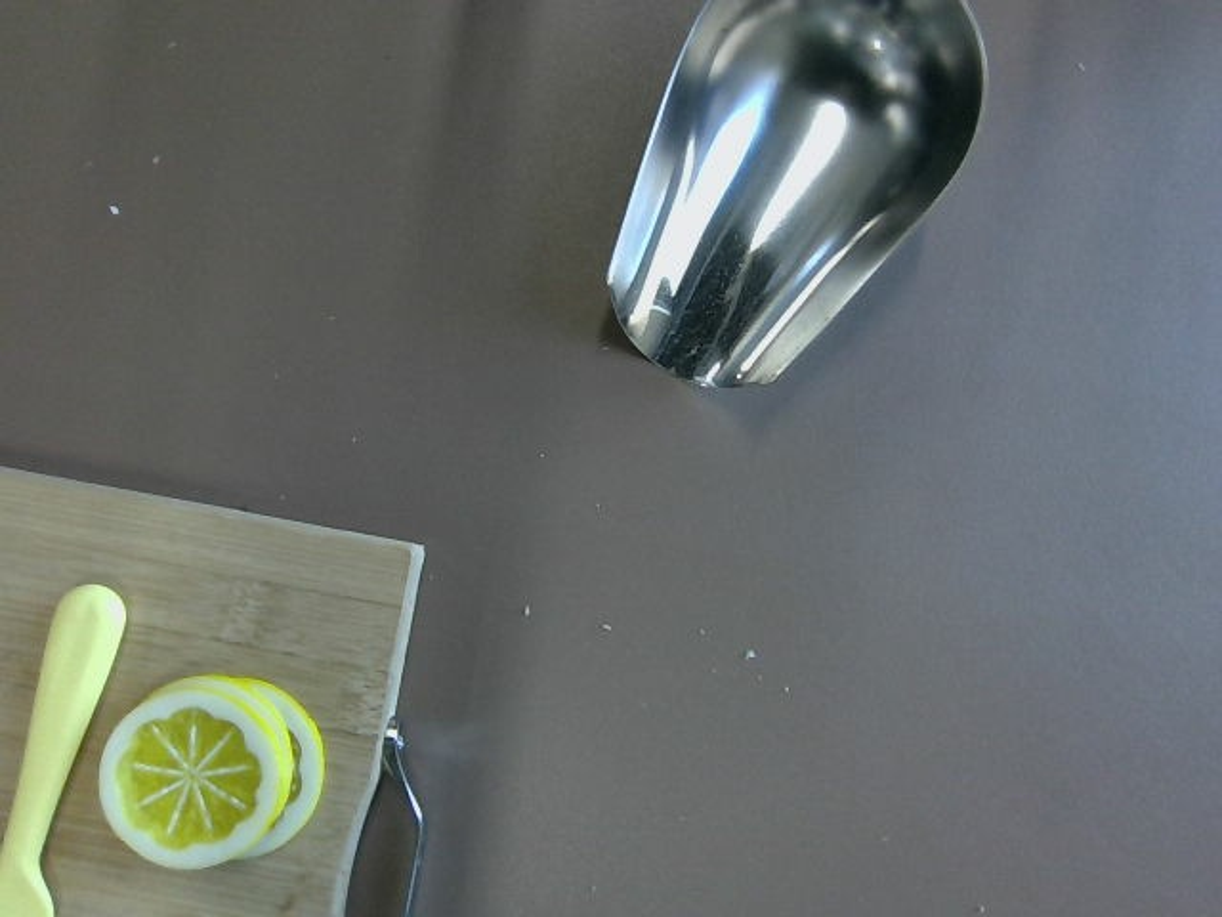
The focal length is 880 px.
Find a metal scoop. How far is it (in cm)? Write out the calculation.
Location: (816, 123)
Edge pixels: (653, 132), (915, 222)
Span in pixels = √((915 - 653)² + (222 - 132)²) = 277 px
Actual span ≈ 9.1 cm
Distance = focal length · actual span / span in pixels = 880 · 9.1 / 277 = 28.9 cm
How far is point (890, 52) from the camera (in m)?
0.291
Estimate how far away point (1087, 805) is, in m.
0.316
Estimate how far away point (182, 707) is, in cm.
28.3
